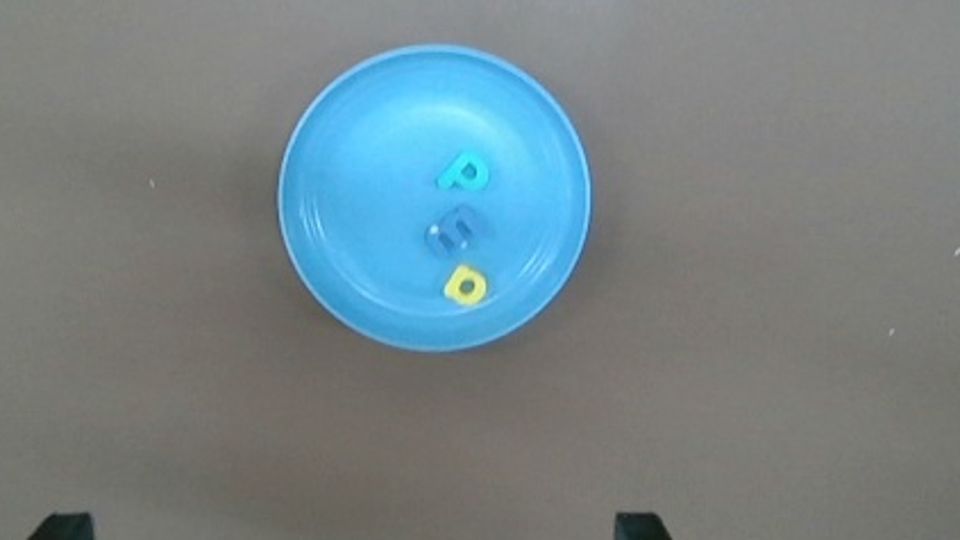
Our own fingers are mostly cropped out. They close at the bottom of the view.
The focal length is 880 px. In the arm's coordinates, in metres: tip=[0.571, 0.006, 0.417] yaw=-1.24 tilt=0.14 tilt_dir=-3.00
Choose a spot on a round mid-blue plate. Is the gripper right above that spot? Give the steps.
Round mid-blue plate: pixel (434, 173)
Spot straight below the gripper: (414, 151)
Error right in the picture: about 0.013 m
Error up in the picture: about -0.015 m
Picture right, in the arm's axes = (cos(yaw), sin(yaw)) = (cos(-1.24), sin(-1.24)) = (0.325, -0.946)
Picture up, in the arm's axes = (-sin(yaw), cos(yaw)) = (0.946, 0.325)
Move = error right * picture right + error up * picture up = 0.013 * (0.325, -0.946) + (-0.015) * (0.946, 0.325) = (-0.010, -0.017) m
Target = tip + move = (0.571, 0.006) + (-0.010, -0.017) = (0.561, -0.011) m
Distance to move = sqrt((-0.010)^2 + (-0.017)^2) = 0.01972 m
Lined up (within 0.02 m)? 0.01972 < 0.02, so yes
